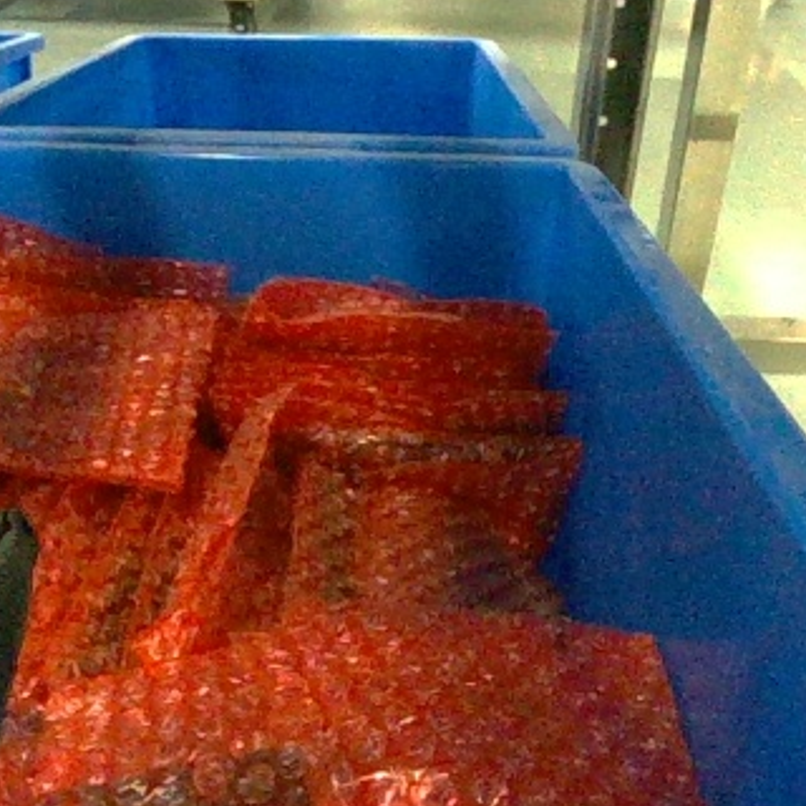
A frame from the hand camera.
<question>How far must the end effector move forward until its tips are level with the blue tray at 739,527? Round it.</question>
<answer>10cm</answer>
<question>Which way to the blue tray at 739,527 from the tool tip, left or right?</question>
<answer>Right</answer>
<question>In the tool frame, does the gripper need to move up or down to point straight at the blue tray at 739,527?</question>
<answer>Down</answer>
